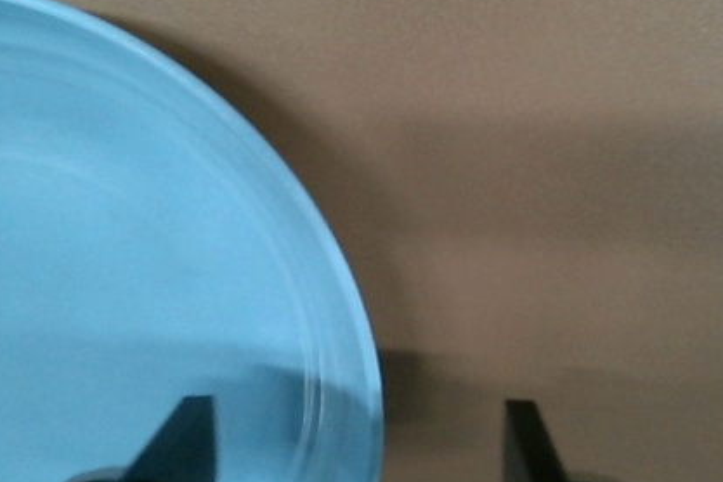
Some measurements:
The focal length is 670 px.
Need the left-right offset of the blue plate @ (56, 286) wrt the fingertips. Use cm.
7.8 left

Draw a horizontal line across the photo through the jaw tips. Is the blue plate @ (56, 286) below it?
no

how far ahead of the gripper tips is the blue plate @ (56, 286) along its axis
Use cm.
1.0

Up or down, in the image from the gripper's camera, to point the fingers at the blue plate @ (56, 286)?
up

